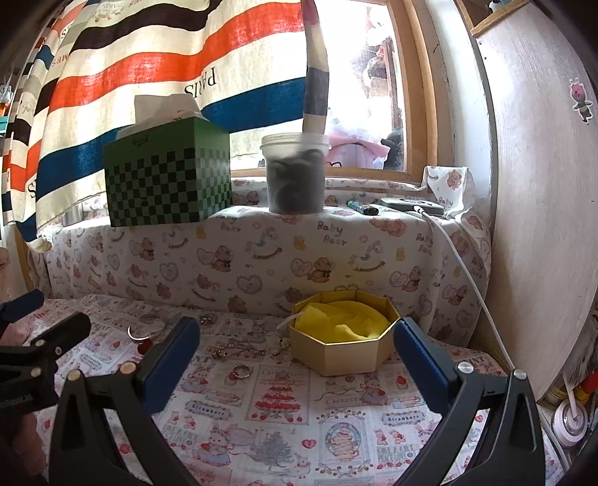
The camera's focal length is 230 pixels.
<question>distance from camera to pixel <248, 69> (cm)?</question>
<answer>24.5cm</answer>
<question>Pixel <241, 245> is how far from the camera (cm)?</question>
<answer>28.8cm</answer>
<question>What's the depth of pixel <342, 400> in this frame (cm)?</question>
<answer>17.0cm</answer>
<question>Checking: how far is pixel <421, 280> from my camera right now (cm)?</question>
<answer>28.6cm</answer>
